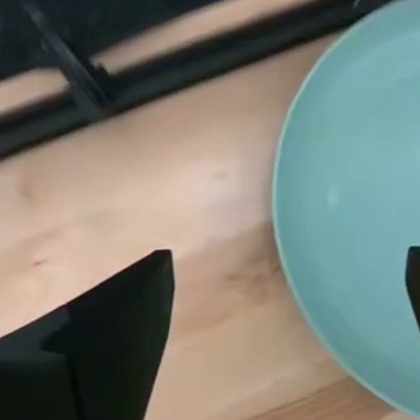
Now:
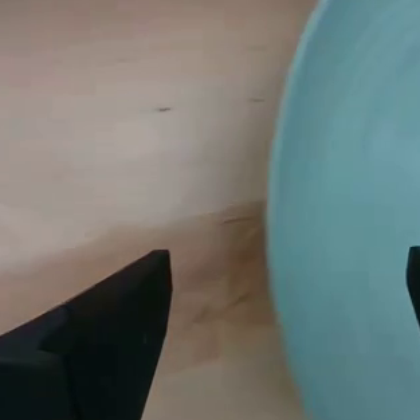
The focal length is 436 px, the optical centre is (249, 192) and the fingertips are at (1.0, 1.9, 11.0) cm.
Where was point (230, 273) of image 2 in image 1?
[268, 256]
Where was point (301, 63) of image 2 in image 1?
[287, 130]
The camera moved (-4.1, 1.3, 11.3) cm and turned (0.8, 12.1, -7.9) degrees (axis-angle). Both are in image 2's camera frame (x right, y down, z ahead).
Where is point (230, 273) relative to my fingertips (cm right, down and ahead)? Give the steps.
Same point in image 1: (268, 256)
Lens distortion: small
Corrected for the turn = (268, 256) rotated by (-0.8, -12.1, 7.9) degrees = (166, 259)
Disparity in x = 166 - 230 = -64 px
Pixels from centre = 166 - 249 = -83 px
Depth = (focal length * move right - pixels from centre * move ahead) / disparity = (436 * (-4.1) - (-83) * 11.3) / (-64) = (-1787.6 - (-937.9)) / (-64) = -849.7 / (-64) = 13.3 cm
Right of the camera = (x - centre x) * depth / focal length = (230 - 249) * 13.3 / 436 = -0.6 cm
Down from the camera = (y - centre y) * depth / focal length = (273 - 192) * 13.3 / 436 = 2.5 cm
From the fingertips = (right, down, depth) - fingertips = (-0.6, 2.5, 13.3) - (1.0, 1.9, 11.0) = (-1.6, 0.6, 2.3) cm
Between the fingers? no
